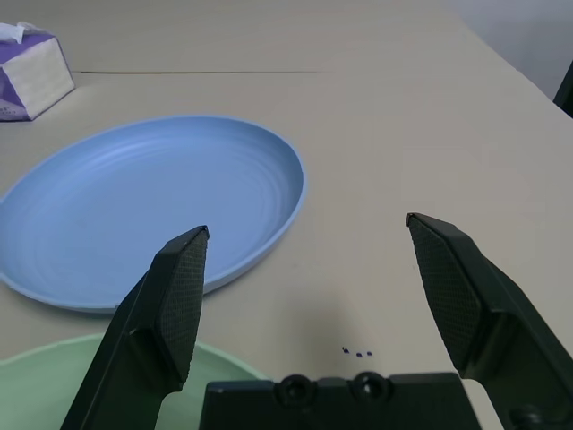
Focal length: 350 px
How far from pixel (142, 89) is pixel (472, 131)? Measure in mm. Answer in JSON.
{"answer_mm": 366}
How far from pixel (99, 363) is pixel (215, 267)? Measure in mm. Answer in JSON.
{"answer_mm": 131}
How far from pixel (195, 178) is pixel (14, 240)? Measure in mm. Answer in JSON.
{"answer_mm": 119}
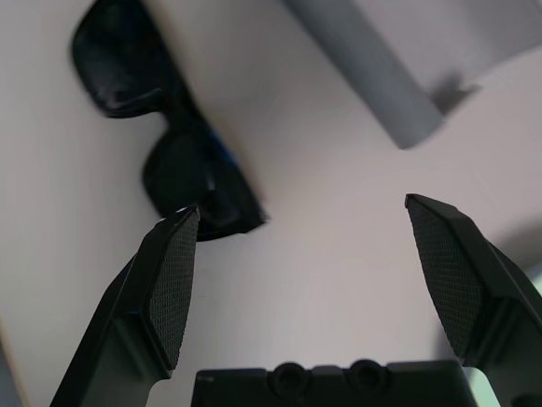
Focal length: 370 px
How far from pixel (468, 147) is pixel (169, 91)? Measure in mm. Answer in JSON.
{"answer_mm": 192}
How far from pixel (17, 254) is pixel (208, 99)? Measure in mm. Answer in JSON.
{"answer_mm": 135}
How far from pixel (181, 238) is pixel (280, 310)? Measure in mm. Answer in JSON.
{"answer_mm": 130}
